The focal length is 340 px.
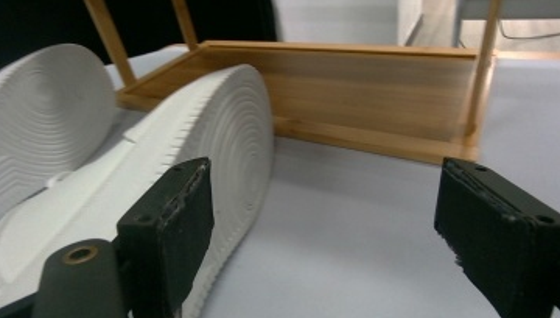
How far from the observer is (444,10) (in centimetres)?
251.0

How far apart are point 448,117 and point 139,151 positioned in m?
0.265

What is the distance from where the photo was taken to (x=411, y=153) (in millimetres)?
271

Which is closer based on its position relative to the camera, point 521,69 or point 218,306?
point 218,306

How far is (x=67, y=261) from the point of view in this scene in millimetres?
65

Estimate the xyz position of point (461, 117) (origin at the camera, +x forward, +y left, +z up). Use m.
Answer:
(0.298, -0.164, 0.037)

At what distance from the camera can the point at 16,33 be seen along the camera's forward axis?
1078mm

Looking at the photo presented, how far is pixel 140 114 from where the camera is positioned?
435 millimetres

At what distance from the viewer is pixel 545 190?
0.225 m

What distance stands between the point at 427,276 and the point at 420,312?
2.3 cm

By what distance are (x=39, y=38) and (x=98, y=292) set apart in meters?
1.373

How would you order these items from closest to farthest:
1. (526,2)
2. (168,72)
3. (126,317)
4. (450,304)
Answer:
(126,317), (450,304), (168,72), (526,2)

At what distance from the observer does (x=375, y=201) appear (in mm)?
246

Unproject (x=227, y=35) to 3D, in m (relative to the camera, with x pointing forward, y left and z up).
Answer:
(1.790, 0.272, 0.652)

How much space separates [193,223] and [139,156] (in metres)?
0.099

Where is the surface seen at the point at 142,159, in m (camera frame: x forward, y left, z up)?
(0.167, 0.067, 0.000)

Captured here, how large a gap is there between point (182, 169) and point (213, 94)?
0.349 feet

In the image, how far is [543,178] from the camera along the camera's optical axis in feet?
0.764

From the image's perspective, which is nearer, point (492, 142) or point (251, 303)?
point (251, 303)

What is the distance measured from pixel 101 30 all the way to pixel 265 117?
33.3 centimetres

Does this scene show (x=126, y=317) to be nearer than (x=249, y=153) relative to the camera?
Yes

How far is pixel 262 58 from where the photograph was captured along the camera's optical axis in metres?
0.508

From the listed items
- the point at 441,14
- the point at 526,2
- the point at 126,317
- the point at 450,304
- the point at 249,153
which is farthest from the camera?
the point at 441,14
